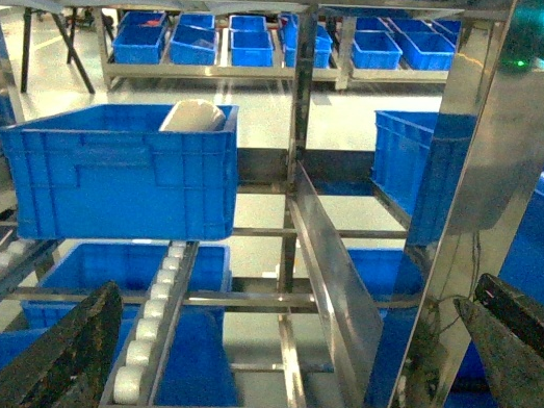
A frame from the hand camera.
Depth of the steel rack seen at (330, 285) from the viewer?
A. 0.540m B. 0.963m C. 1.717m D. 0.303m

A.

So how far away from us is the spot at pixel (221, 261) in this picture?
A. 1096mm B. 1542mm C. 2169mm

A.

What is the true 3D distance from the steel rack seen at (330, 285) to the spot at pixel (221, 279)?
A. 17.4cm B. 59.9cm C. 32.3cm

B.

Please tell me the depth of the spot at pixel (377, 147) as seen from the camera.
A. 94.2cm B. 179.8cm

A.

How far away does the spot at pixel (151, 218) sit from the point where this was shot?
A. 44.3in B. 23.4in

B.

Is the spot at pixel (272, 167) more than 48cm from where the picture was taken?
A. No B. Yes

B.

